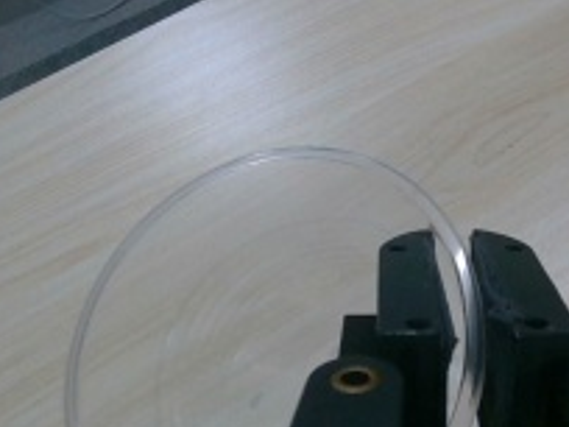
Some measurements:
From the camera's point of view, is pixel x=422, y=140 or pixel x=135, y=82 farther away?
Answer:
pixel x=135, y=82
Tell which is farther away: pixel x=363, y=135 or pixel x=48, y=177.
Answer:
pixel x=48, y=177
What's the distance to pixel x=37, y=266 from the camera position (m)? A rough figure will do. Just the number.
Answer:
0.25
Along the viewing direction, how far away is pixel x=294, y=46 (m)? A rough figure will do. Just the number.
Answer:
0.28
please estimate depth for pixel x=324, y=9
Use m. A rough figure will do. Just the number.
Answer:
0.29
